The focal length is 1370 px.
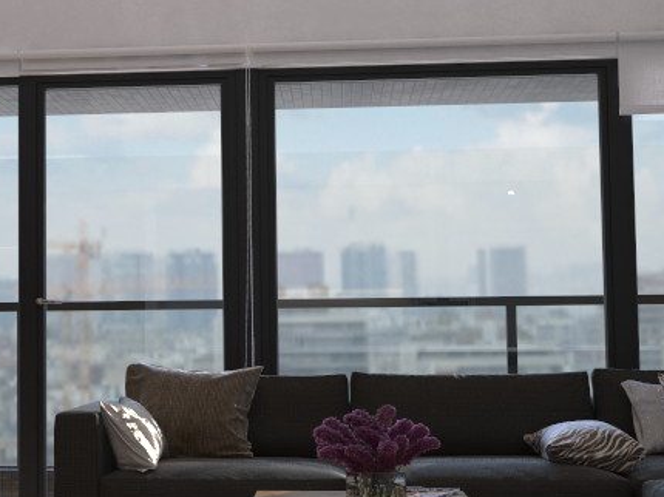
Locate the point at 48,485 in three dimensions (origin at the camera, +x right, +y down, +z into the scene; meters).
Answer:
(-1.28, 1.08, 6.13)

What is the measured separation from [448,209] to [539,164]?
0.45m

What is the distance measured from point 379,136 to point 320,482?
1.93 m

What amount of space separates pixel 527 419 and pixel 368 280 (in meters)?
1.04

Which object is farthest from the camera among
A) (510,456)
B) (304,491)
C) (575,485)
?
(510,456)

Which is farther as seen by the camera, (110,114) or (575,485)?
(110,114)

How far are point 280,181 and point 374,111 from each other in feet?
1.73

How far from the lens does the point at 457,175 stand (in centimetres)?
620

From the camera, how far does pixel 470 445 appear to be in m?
5.49

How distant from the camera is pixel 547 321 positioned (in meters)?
6.17

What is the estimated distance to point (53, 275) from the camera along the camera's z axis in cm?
618

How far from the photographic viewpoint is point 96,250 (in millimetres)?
6188

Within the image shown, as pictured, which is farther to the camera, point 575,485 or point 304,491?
point 575,485

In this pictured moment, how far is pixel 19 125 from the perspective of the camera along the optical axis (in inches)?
244

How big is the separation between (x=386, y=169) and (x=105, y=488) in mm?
2117

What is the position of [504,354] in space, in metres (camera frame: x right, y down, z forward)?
(0.75, 0.47, 6.16)

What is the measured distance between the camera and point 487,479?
485cm

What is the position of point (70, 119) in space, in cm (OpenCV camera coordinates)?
(-120, -59, 622)

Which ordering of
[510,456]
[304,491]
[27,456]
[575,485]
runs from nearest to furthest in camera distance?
[304,491] → [575,485] → [510,456] → [27,456]

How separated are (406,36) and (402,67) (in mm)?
140

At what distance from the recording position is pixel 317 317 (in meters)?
6.17

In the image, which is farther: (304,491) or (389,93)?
(389,93)

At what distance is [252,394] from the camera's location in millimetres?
5506
